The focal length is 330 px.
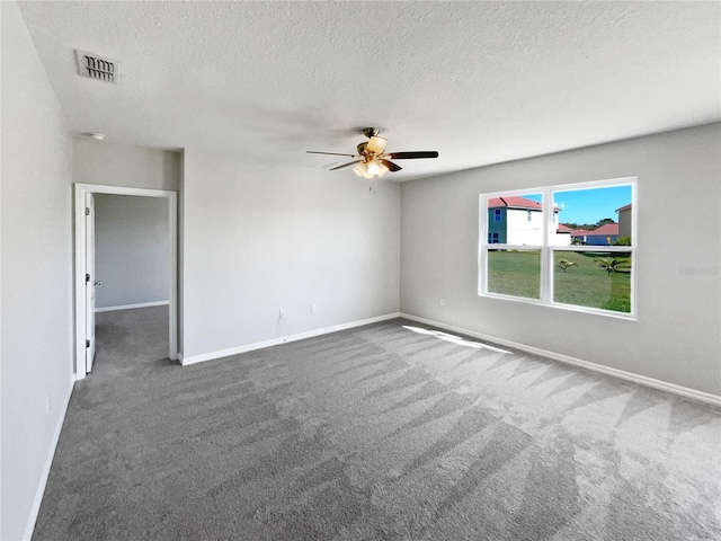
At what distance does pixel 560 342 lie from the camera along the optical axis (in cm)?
407

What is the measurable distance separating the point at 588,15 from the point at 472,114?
123 cm

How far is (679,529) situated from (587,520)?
1.45ft

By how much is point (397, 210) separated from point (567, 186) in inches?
110

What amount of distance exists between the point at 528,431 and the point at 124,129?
4427 millimetres

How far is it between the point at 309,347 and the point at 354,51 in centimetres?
358

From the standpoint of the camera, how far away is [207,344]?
4133 millimetres

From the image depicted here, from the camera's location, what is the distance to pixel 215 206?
162 inches

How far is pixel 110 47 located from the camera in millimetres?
1853

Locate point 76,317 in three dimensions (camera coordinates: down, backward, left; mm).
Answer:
(499, -3566, 3039)

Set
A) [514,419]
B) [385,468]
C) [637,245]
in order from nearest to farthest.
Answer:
[385,468] < [514,419] < [637,245]

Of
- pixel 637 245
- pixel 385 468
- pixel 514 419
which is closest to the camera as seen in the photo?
pixel 385 468

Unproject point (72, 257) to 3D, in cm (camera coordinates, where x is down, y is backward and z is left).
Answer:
(-14, -350, 302)

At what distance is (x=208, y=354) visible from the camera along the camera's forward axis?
163 inches

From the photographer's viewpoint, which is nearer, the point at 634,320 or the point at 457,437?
the point at 457,437

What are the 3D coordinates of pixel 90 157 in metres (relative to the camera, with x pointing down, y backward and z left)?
(-1.22, -3.58, 2.90)

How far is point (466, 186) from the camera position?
198 inches

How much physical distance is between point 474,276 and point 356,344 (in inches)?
79.9

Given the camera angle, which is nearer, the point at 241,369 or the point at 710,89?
the point at 710,89

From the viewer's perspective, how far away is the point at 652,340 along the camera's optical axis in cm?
337

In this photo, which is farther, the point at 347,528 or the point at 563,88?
the point at 563,88

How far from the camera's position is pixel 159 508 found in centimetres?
185

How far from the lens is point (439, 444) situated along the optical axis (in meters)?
2.42
